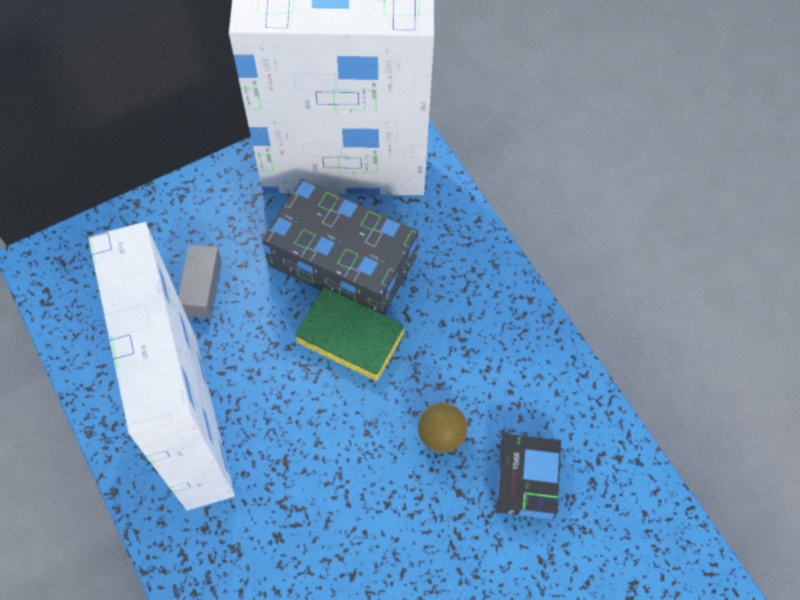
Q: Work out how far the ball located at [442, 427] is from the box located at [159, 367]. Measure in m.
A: distance from the ball located at [442, 427] to the box located at [159, 367] is roughly 0.35 m
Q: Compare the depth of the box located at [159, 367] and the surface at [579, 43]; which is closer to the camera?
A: From the camera's viewpoint, the closer of the box located at [159, 367] and the surface at [579, 43] is the box located at [159, 367].
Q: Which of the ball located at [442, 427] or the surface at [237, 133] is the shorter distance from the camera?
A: Of the ball located at [442, 427] and the surface at [237, 133], the shallower in depth is the ball located at [442, 427].
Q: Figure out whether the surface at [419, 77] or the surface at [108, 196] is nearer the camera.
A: For the surface at [108, 196] versus the surface at [419, 77], closer to the camera is the surface at [419, 77].
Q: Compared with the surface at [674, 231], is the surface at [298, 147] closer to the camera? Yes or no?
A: Yes
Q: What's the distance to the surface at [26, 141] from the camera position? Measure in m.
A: Looking through the camera, the surface at [26, 141] is about 1.40 m away.
